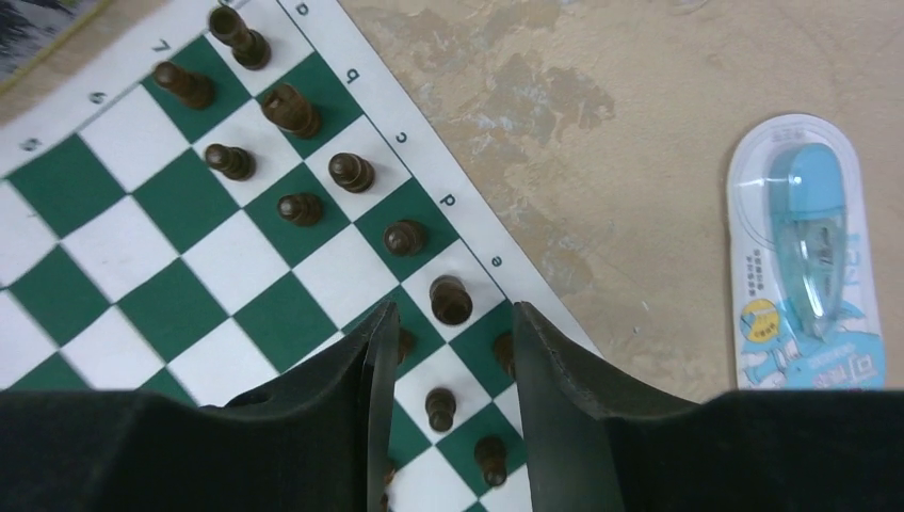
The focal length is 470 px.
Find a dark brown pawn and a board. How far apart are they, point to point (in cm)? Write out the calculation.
Dark brown pawn: pixel (190, 85), depth ≈ 19.9 cm
Board: pixel (174, 296), depth ≈ 21.8 cm
Difference in the image plane ≈ 9.4 cm
Depth difference = 21.8 - 19.9 = 1.9 cm
Distance = √(difference in the image plane² + depth difference²) = √(9.4² + 1.9²) = 9.6 cm
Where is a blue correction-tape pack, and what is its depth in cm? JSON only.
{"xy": [808, 333], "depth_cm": 23.3}
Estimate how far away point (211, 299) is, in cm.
22.0
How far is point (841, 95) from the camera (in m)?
0.232
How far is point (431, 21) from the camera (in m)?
0.219
